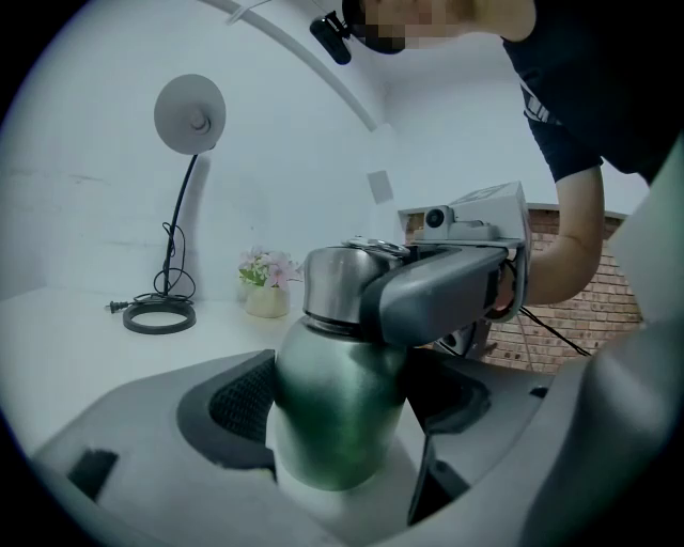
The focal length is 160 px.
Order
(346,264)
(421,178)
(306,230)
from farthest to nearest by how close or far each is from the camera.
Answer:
(421,178), (306,230), (346,264)

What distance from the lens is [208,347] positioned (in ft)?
0.633

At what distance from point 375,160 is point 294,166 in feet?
2.333

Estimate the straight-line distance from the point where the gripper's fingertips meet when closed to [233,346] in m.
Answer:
0.223

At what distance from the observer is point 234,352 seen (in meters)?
0.204

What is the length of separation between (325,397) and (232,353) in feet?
0.709

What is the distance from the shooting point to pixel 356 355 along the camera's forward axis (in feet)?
0.230

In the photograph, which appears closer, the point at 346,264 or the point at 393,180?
the point at 346,264

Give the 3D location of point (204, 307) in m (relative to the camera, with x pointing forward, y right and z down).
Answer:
(0.341, -0.360, 0.089)

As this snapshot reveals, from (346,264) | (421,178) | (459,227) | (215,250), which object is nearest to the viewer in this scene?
(346,264)

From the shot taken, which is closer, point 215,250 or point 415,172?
point 215,250

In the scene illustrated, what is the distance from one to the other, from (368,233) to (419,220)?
429mm

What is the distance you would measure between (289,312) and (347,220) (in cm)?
60.3

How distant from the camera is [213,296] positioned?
1.332 ft

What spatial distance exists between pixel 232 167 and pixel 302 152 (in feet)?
1.088

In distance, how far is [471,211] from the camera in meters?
0.108

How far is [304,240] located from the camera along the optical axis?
0.652 m

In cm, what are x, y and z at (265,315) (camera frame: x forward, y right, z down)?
(36.5, -18.8, 10.4)

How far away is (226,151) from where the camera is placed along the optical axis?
38.3cm

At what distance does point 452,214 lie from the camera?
121mm

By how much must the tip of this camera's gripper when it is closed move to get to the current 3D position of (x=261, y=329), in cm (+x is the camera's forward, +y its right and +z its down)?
(19.2, -17.6, 6.3)

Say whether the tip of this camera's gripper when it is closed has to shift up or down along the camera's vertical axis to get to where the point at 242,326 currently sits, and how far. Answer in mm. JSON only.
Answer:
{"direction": "down", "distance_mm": 57}

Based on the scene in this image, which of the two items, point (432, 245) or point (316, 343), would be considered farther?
point (432, 245)

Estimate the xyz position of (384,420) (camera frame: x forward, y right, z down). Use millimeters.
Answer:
(71, 23, 84)

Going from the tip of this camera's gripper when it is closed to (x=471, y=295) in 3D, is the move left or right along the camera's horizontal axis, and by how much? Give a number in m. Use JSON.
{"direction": "right", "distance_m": 0.042}

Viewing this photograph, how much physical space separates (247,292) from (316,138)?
0.780 m

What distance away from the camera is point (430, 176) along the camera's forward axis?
2.972 feet
